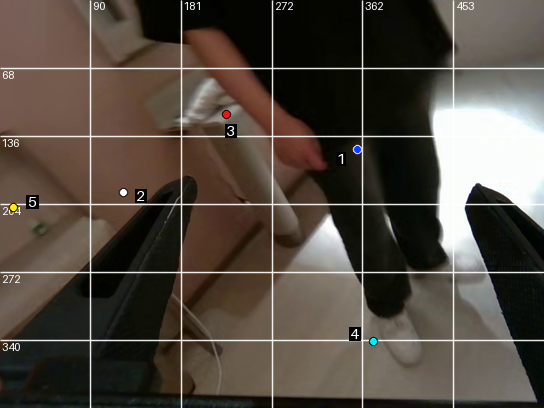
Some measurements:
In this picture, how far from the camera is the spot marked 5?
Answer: 131 cm
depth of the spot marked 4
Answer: 124 cm
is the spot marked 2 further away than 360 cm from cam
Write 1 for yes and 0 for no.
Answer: 0
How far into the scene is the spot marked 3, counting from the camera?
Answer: 151 cm
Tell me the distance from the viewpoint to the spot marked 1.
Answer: 86 cm
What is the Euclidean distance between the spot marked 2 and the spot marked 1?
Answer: 111 cm
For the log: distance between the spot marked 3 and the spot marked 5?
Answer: 81 cm
